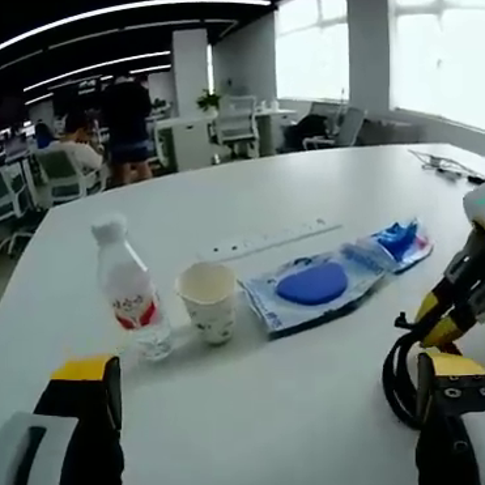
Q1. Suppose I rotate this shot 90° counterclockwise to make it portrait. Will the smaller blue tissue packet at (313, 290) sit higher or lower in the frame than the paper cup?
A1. Higher

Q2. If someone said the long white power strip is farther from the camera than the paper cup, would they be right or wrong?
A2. Right

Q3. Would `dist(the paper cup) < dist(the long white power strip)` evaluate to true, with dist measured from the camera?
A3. Yes

